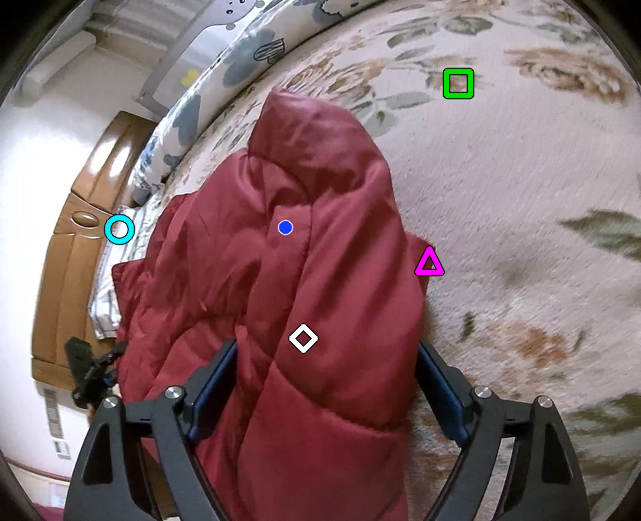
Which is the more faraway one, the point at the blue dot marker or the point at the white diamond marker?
the point at the blue dot marker
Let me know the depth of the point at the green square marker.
around 161 mm
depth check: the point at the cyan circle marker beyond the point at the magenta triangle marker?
yes
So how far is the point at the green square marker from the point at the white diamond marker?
around 264 mm
